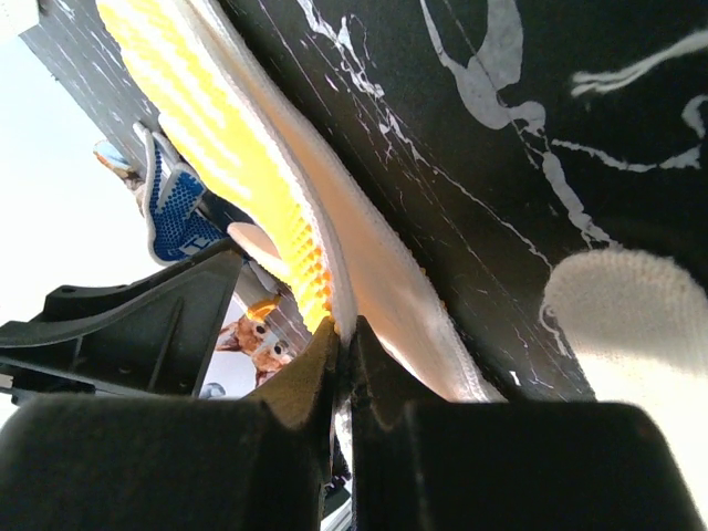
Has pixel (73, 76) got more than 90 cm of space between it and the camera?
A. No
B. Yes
A
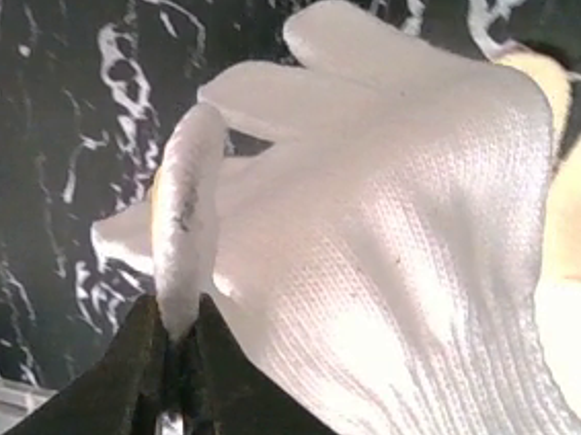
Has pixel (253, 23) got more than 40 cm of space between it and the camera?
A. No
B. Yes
A
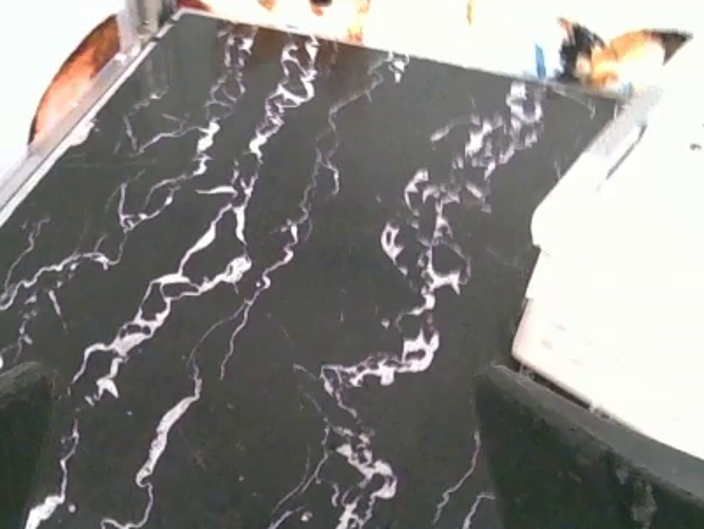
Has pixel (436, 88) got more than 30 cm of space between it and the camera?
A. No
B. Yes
B
